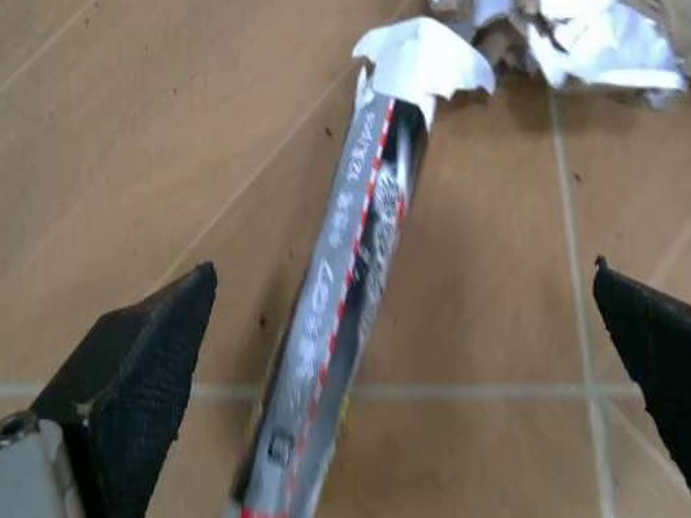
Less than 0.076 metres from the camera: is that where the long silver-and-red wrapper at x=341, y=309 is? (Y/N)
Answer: N
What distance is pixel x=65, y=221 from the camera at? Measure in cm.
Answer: 21.4 centimetres
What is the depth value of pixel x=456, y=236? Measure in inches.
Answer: 7.1 inches
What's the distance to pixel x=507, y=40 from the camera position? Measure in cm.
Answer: 18.5 centimetres
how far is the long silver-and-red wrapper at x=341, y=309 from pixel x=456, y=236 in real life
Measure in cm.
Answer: 6.0 centimetres
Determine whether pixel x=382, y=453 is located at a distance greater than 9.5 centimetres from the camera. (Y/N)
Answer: Y
